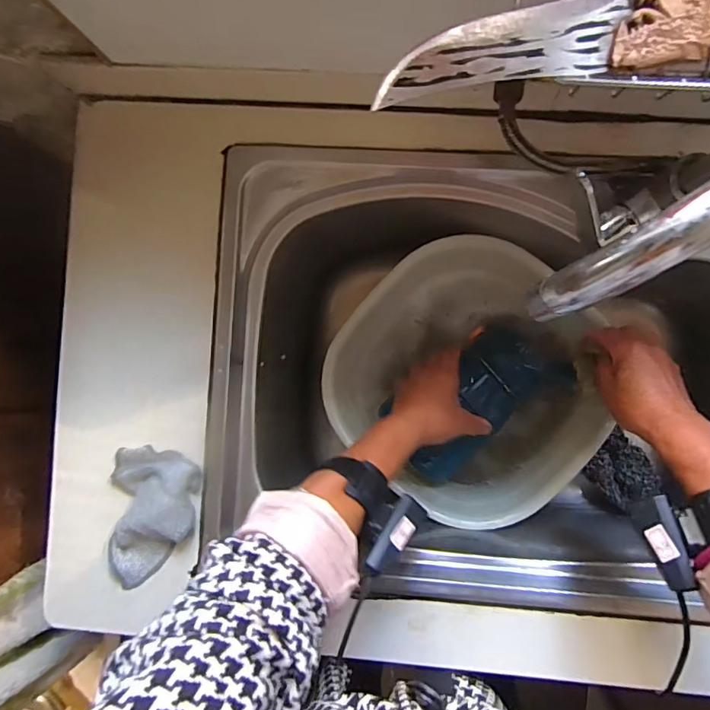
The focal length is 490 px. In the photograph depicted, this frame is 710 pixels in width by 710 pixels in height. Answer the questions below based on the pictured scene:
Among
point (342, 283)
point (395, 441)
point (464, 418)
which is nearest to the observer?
point (395, 441)

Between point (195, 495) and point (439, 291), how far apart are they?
1.137ft

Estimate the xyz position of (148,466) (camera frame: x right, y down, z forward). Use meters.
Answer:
(-0.194, 0.108, 0.492)

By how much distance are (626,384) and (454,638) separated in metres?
0.302

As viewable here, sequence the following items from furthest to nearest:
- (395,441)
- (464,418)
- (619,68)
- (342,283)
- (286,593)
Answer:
(342,283), (464,418), (395,441), (286,593), (619,68)

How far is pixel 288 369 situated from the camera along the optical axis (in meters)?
0.579

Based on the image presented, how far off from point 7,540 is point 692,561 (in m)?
0.771

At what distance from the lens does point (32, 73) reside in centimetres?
52.0

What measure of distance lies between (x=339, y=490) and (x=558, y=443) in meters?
0.306

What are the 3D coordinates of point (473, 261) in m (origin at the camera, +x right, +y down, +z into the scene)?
(0.142, -0.108, 0.558)

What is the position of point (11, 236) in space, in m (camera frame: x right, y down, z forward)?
(-0.419, -0.146, 0.662)

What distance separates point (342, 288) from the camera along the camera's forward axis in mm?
647

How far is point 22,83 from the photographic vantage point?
1.762 feet

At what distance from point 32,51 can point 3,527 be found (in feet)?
1.799

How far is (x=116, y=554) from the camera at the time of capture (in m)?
0.499

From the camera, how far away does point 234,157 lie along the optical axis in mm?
507

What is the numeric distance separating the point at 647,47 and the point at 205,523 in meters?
0.501

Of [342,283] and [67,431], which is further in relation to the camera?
[342,283]

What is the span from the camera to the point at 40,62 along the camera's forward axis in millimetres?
493

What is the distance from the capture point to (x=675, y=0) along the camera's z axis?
0.234 metres

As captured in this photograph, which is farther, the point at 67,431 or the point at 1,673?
the point at 1,673

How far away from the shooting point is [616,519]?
0.541 meters

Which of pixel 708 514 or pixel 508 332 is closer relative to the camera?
pixel 708 514
